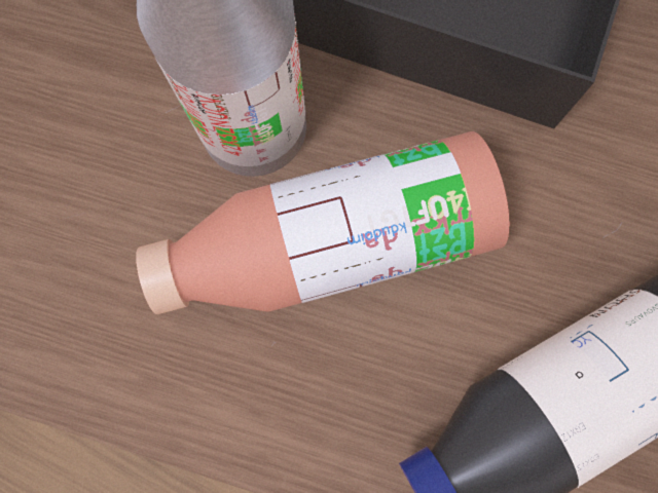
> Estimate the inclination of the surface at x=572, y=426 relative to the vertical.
88 deg.
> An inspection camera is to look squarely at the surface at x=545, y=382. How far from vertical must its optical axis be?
37 deg.
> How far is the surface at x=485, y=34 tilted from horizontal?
0 deg.
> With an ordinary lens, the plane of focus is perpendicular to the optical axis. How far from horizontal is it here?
12 deg.
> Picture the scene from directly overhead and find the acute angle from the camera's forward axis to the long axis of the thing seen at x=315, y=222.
77 deg.
